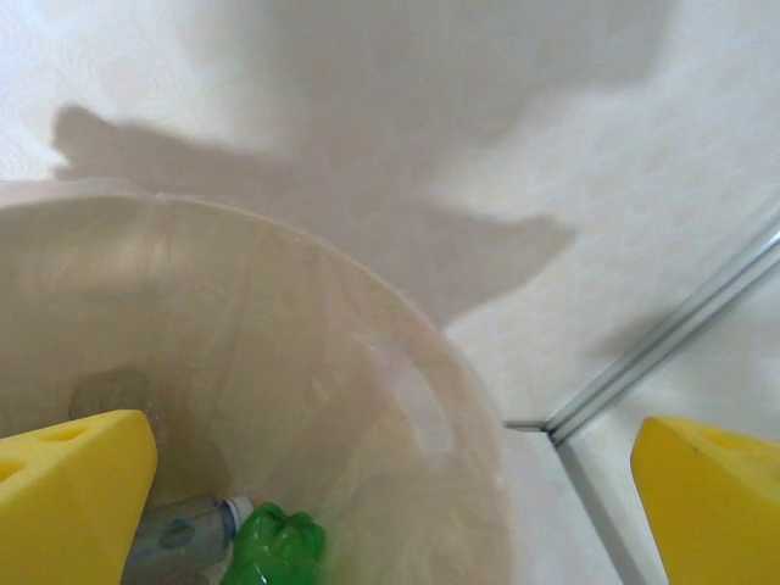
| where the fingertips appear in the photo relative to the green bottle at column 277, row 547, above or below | above |
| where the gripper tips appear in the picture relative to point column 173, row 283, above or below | below |
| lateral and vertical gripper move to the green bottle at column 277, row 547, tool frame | left: 8.0 centimetres, down: 24.3 centimetres |
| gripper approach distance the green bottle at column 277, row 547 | 12.7 centimetres |
